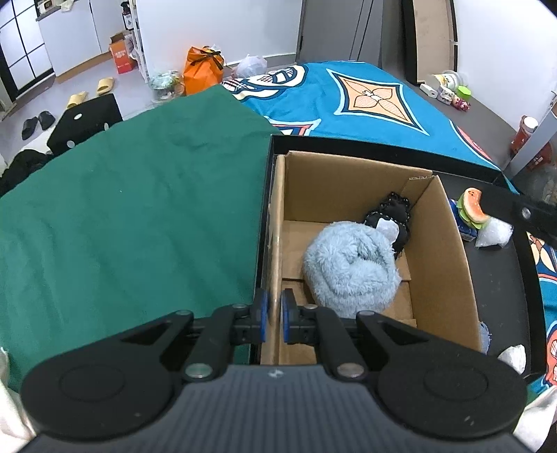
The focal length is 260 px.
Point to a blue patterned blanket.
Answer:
(348, 101)

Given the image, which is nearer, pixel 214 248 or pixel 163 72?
pixel 214 248

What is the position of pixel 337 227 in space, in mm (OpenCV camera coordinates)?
(51, -4, 205)

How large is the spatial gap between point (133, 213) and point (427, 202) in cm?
33.3

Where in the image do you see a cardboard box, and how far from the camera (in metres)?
(442, 250), 0.195 metres

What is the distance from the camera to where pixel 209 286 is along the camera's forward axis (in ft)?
0.82

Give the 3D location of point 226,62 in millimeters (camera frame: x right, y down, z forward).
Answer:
(-273, -976, 1245)

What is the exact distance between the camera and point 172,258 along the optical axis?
26.5 cm

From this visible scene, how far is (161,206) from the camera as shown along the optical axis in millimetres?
298

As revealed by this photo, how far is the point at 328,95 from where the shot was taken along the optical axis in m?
0.44

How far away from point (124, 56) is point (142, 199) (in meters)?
1.73

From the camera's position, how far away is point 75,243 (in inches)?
10.41

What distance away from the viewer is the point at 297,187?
236 millimetres

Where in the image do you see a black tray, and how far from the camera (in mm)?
(494,278), 257 mm

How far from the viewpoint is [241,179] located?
1.064 feet

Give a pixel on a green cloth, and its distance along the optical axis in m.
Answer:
(132, 208), 0.294 m

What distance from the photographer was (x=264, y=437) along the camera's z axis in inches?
1.51

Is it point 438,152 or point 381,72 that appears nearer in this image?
point 438,152

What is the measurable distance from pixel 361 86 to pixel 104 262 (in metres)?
0.56

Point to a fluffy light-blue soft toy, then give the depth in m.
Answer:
(348,268), 0.180 m

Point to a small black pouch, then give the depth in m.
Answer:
(391, 213), 0.239 m

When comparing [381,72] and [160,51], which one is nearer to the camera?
[381,72]

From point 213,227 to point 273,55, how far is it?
151.9cm
